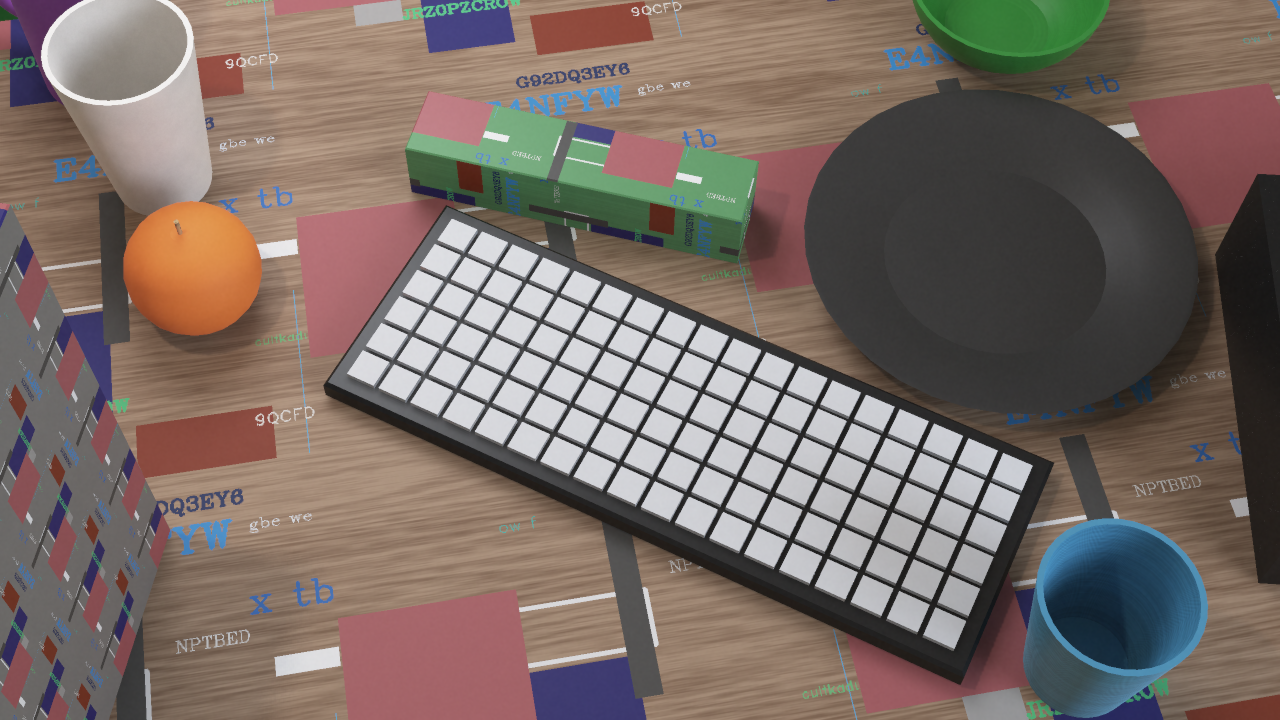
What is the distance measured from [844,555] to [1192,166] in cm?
33.7

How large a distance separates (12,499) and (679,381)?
0.36 meters

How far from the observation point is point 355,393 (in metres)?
0.92

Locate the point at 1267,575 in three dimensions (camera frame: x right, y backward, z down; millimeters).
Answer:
(312, -879, 107)

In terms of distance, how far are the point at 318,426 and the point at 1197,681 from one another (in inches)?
18.14

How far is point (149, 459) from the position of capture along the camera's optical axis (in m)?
0.91

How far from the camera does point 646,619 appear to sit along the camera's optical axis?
0.87m

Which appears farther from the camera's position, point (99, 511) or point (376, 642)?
point (376, 642)

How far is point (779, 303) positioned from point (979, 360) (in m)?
0.11

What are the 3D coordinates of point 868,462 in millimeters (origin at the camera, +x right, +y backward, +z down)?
(117, -903, 52)

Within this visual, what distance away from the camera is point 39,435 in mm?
709

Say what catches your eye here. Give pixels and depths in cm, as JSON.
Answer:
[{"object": "cup", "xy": [1110, 615], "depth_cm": 86.1}]

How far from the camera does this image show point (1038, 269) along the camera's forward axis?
0.98 metres

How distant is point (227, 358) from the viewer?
0.94 meters

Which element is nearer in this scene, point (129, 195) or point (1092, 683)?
point (1092, 683)

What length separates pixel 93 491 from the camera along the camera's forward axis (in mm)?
777

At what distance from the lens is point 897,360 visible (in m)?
0.93

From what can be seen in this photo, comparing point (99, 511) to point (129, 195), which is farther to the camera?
point (129, 195)
